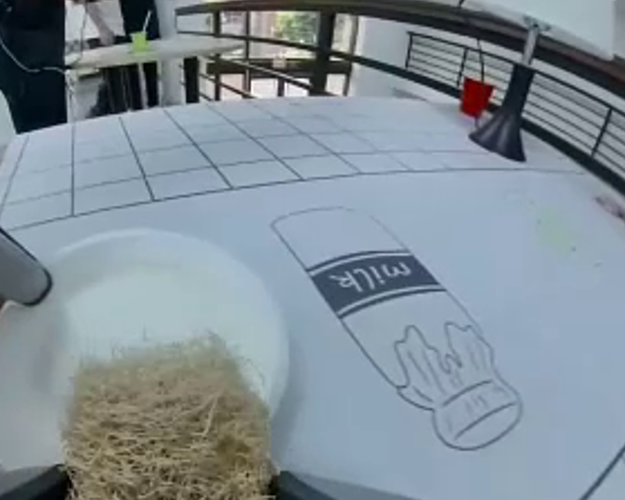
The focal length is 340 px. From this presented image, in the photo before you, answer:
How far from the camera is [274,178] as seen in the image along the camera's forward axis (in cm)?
30.4

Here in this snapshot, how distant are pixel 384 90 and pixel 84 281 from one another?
5.646m

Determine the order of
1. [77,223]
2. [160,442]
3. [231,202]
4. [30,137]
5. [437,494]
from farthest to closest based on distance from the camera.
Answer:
[30,137]
[231,202]
[77,223]
[437,494]
[160,442]

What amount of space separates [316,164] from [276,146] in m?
0.054

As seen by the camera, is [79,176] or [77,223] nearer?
[77,223]

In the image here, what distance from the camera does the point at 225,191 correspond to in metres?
0.272

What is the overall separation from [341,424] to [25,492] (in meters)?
0.119

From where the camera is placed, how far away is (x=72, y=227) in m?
0.203

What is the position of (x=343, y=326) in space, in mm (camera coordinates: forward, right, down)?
(179, 17, 38)

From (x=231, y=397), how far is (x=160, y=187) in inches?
9.12

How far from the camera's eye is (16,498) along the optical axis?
0.038 m

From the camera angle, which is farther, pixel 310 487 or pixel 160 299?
pixel 160 299

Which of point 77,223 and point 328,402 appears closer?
point 328,402

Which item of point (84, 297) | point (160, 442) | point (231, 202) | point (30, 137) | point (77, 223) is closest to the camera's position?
point (160, 442)

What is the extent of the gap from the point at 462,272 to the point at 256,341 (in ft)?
0.527

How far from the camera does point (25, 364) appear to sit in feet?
0.352

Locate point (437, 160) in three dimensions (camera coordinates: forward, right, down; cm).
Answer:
(42.2, 14.8, -10.5)

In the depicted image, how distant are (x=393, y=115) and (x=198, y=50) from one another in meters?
1.049

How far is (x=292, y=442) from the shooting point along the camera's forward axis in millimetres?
123

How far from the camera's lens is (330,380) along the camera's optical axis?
5.94 inches

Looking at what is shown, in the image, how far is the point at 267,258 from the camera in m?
0.211

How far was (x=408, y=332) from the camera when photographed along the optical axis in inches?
7.31

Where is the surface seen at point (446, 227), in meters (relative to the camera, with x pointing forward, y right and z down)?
(0.290, 0.108, -0.019)
